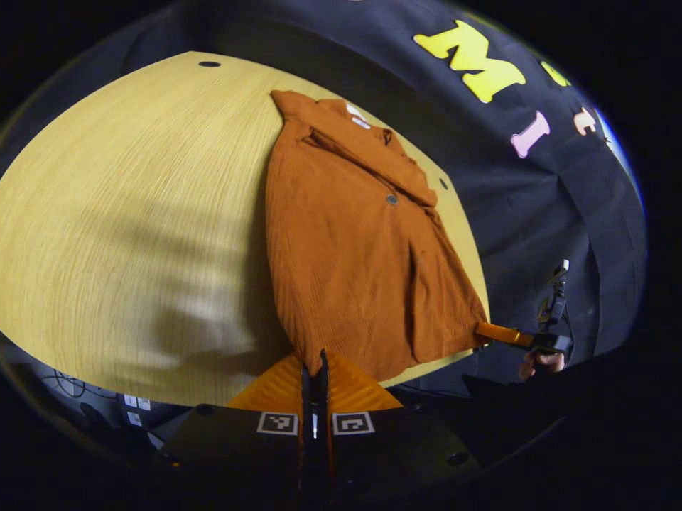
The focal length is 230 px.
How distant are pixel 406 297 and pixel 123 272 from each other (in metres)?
0.312

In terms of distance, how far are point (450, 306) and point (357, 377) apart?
0.329m

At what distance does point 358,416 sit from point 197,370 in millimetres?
133

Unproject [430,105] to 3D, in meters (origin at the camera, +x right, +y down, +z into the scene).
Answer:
(0.285, -0.512, 0.505)

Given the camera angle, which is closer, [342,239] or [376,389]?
[376,389]

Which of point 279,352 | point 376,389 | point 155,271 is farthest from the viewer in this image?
point 279,352

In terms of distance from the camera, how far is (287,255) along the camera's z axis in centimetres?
18.8

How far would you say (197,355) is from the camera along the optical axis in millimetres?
130

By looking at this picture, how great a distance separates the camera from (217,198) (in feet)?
0.613

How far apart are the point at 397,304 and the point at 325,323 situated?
0.116m

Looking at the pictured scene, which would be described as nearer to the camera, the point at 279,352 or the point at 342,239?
the point at 279,352

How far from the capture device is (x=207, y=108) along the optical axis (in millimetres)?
211

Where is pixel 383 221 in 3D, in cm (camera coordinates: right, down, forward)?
(6.2, -5.6, 31.8)

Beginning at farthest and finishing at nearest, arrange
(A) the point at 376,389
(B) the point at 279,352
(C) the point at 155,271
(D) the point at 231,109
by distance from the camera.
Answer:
(D) the point at 231,109
(B) the point at 279,352
(C) the point at 155,271
(A) the point at 376,389

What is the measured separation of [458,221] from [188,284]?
0.768 metres

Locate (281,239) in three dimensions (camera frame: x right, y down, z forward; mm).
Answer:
(-51, -16, 192)

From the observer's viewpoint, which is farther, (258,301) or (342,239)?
(342,239)

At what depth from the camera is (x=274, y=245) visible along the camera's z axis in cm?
18.2

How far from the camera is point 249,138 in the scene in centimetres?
24.0

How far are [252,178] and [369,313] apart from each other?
0.209 m

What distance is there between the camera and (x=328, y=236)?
0.792 ft

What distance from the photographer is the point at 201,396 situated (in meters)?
0.117

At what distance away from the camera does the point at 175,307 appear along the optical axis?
0.436 feet
